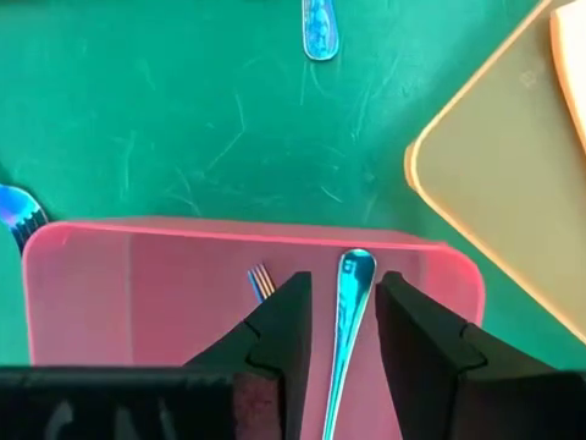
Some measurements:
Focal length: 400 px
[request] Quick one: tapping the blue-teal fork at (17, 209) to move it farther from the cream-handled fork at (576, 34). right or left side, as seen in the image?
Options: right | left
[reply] right
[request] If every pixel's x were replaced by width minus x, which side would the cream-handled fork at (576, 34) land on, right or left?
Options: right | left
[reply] left
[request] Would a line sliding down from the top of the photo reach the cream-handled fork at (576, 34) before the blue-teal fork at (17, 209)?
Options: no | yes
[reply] yes
